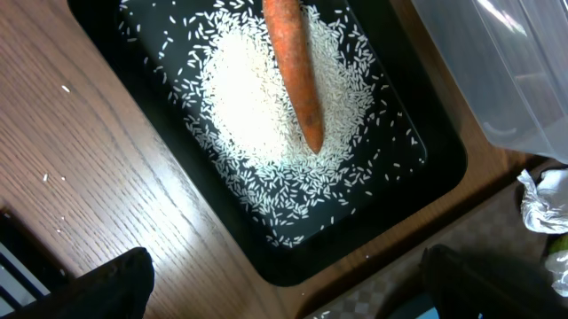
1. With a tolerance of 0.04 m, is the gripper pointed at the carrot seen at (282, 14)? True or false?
false
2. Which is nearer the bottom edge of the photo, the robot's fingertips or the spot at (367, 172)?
The robot's fingertips are closer to the bottom edge than the spot at (367, 172).
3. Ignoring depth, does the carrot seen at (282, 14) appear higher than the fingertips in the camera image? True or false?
True.
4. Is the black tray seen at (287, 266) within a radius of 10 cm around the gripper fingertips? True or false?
false
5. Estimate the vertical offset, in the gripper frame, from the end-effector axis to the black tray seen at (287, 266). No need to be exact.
Move 5 in down.
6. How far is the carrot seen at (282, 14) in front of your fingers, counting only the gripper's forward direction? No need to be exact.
Around 6 in to go.
